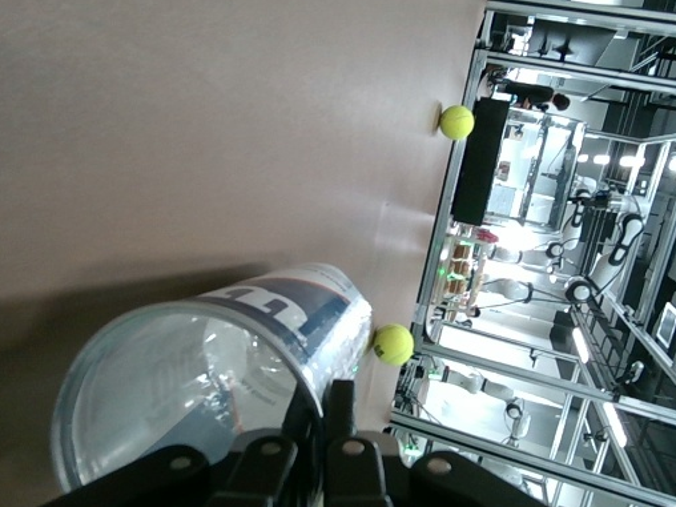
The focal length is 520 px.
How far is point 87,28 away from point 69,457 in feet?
0.417

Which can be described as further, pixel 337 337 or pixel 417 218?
pixel 417 218

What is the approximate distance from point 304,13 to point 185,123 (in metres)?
0.123

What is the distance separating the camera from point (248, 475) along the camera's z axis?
0.112 metres

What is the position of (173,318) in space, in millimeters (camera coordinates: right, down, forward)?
(-62, 24, 197)

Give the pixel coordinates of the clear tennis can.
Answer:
[194,374]

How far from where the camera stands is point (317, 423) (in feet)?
0.470

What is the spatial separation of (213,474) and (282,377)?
0.105 metres

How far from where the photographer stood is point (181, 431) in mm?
201

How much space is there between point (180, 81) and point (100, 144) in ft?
0.152

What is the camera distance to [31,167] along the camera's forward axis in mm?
144

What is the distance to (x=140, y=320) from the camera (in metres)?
0.156

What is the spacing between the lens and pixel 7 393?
15.6 centimetres

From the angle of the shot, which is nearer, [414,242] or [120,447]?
[120,447]

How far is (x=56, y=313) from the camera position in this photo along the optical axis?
0.167 meters

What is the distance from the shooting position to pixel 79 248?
6.67 inches

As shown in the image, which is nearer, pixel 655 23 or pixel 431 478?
pixel 431 478

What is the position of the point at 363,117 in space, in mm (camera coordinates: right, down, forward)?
(24, -124, 465)
